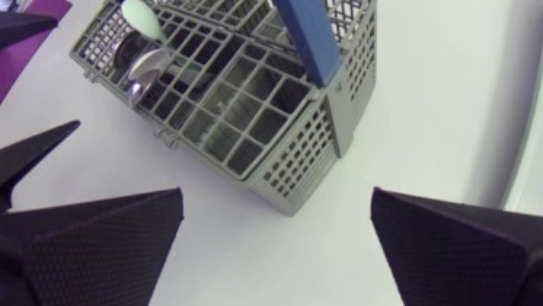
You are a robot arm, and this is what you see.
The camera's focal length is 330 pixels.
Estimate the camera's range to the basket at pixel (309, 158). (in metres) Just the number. 0.208
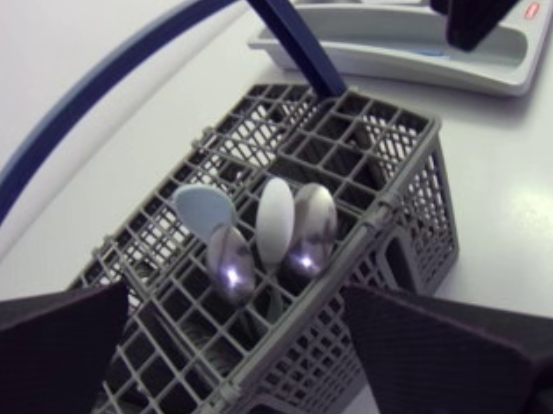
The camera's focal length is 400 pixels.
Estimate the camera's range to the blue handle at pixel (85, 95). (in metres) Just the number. 0.134
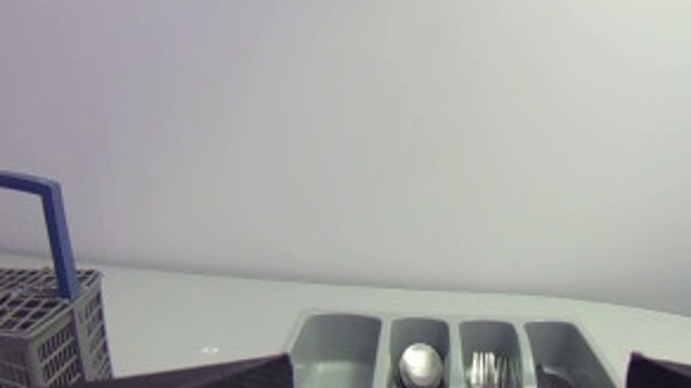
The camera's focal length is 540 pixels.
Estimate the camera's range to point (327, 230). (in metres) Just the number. 0.821
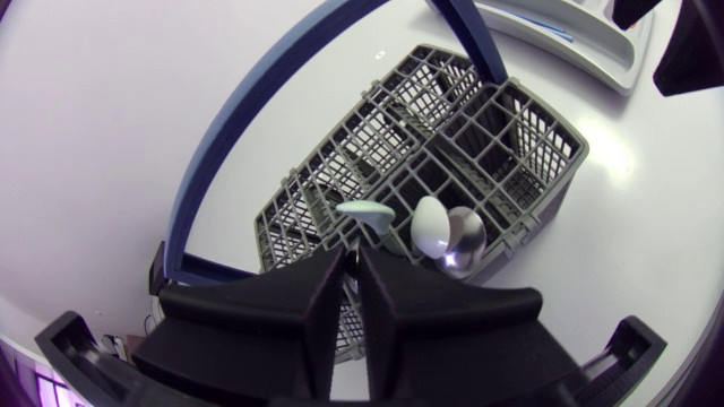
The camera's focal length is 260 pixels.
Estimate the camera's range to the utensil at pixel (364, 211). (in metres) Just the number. 0.102
